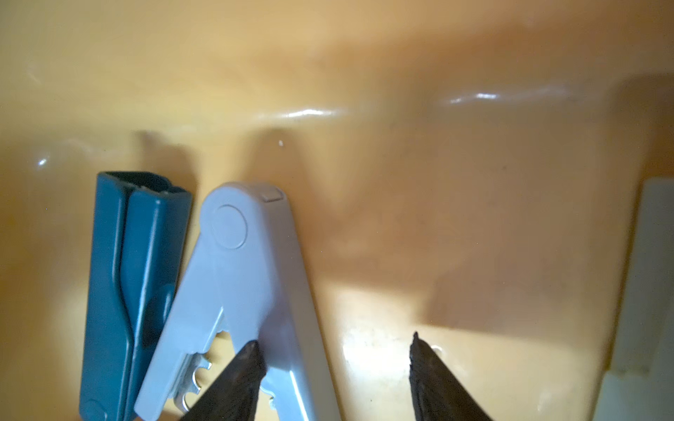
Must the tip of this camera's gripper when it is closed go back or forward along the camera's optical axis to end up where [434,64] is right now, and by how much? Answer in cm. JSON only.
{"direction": "back", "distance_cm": 2.1}

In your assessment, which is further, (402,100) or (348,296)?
(348,296)

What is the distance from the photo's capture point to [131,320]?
11.7 cm

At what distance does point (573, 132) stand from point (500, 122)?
0.078 ft

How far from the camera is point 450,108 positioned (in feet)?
0.29

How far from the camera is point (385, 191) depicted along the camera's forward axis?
0.331 feet

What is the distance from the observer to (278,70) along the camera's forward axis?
0.257 feet

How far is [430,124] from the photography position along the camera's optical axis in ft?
0.30

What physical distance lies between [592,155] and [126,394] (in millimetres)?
237

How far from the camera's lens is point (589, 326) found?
0.301 ft

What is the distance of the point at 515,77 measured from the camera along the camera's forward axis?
7.8 cm

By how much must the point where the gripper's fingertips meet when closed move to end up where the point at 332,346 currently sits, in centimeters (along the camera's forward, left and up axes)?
(2.3, 0.1, -1.0)

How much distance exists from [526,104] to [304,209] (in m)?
0.09

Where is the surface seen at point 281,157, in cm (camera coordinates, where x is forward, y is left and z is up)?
(10.9, 2.4, 2.5)

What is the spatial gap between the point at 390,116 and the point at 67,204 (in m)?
0.19

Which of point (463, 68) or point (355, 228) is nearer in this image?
point (463, 68)

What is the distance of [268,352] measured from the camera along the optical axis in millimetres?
94

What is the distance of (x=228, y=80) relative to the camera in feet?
0.28

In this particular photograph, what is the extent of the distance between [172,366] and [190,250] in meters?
0.05

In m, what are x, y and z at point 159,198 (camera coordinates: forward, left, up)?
(0.105, 0.078, 0.008)

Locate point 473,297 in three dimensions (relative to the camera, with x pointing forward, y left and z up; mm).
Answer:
(99, -59, -32)

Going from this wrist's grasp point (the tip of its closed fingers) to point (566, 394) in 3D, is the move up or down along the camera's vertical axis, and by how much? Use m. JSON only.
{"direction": "down", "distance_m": 0.018}

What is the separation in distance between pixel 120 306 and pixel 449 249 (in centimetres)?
15.6

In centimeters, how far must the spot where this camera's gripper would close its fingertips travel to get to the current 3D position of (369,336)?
2.4
